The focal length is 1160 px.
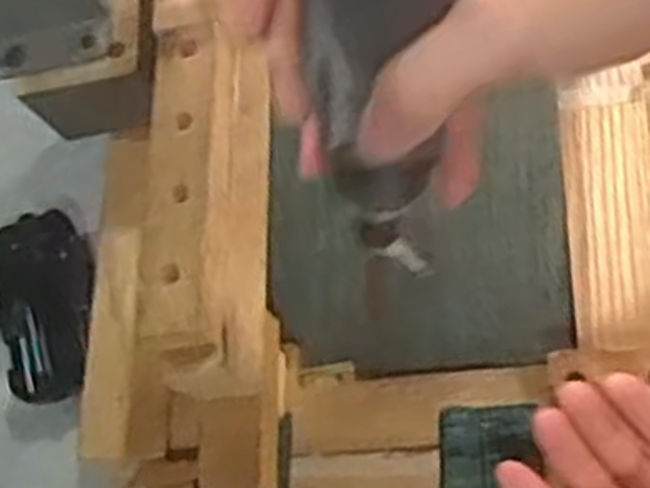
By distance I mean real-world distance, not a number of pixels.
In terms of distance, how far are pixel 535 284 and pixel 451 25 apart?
0.238 m

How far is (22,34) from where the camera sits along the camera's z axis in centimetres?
61.2

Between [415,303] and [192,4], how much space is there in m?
0.179

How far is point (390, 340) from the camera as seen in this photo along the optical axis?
0.569 metres

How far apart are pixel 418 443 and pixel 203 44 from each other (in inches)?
8.44

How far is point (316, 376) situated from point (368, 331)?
0.037 metres

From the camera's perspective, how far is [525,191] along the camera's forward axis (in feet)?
1.887

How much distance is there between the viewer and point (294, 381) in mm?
577

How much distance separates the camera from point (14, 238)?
0.687m

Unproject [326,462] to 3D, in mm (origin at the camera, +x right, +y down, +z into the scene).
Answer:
(1, 105, 553)

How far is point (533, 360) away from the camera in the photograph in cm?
54.8

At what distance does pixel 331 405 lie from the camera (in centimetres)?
55.9

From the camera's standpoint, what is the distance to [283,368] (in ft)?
1.895

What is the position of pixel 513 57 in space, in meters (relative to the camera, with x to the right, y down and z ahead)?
(0.058, -0.057, 0.351)

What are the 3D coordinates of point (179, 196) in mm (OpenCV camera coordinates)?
(-65, -21, 529)

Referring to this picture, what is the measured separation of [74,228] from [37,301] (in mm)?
48

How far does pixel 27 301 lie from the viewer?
0.677m
